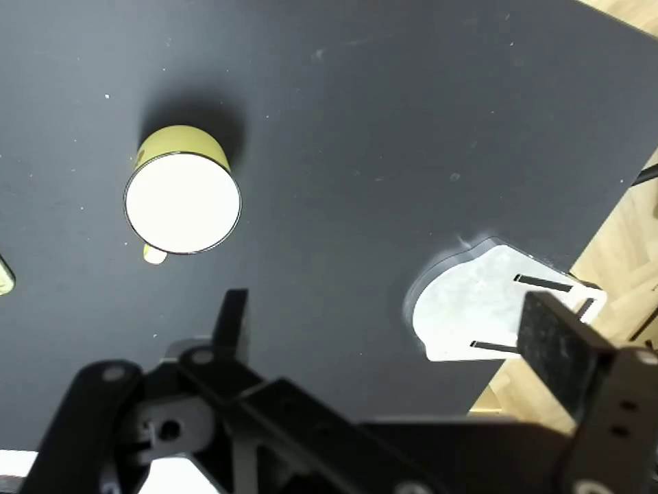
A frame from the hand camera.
How far back from the mug at (184, 140) is the surface at (395, 416) along the optical axis?
A. 24.2 cm
B. 35.9 cm
B.
How far back from the surface at (566, 84) is the surface at (500, 232) along the optical axis?
A. 18.4 cm
B. 8.5 cm
C. 40.1 cm
B.
How far back from the surface at (528, 60) is the surface at (628, 300) along the optical axis?
A. 149.8 cm
B. 92.4 cm
A.
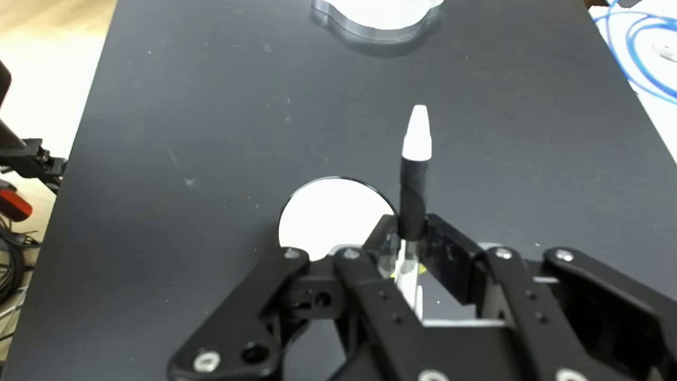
How far back from the surface at (431, 305) is the surface at (199, 64) along the optical axis?
A. 154.8 cm
B. 18.3 cm
C. 37.3 cm
D. 76.0 cm
C.
How far back from the surface at (305, 137) is the surface at (662, 21) along the optical axis?
A. 5.2 cm
B. 10.5 cm
C. 21.2 cm
C.
How far back from the surface at (574, 347) is the surface at (268, 87) along the optical axis?
A. 18.6 cm
B. 79.9 cm
C. 38.5 cm
C.
